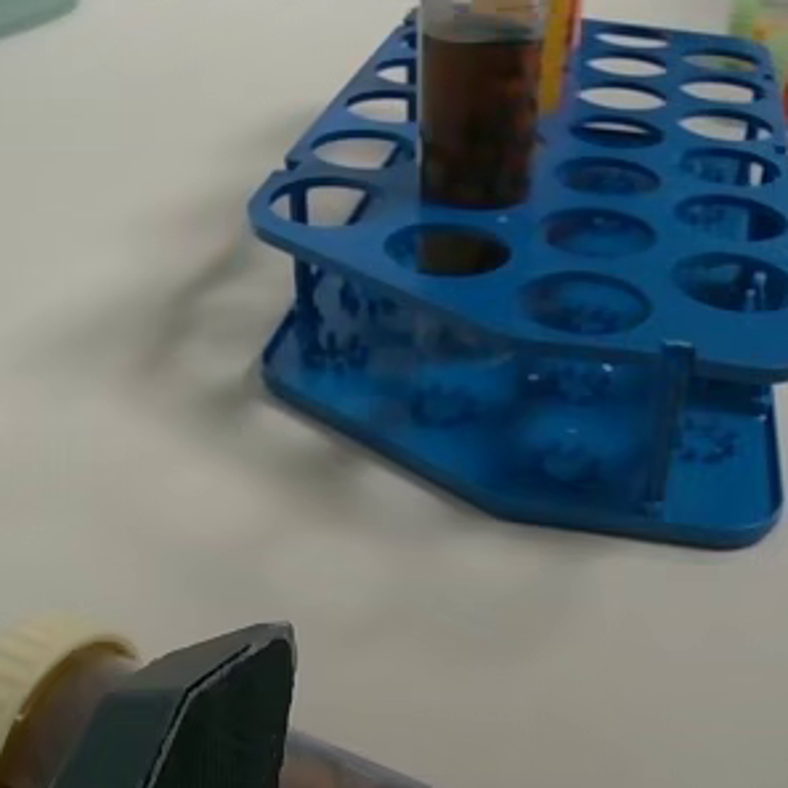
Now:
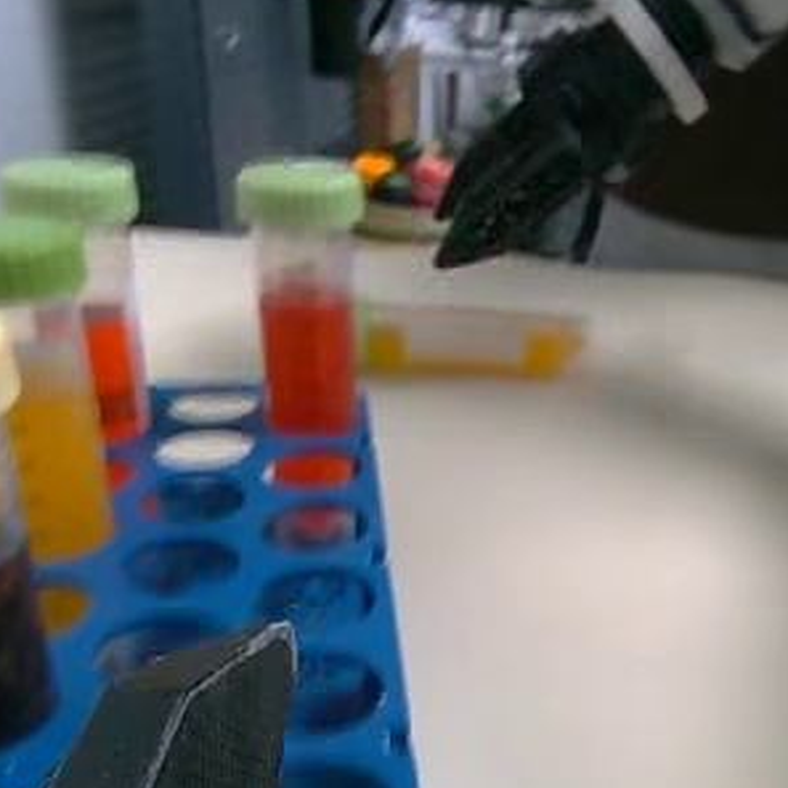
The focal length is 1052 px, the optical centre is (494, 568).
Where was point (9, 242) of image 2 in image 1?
out of view
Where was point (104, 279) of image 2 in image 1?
out of view
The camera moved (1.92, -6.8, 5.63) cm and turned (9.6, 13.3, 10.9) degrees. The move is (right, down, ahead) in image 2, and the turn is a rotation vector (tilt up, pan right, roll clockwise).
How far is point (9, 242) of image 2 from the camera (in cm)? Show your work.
Match in image 1: out of view, so can't triangulate
Depth: about 21.7 cm
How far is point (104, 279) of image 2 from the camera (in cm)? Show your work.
Match in image 1: out of view, so can't triangulate
Depth: about 29.3 cm
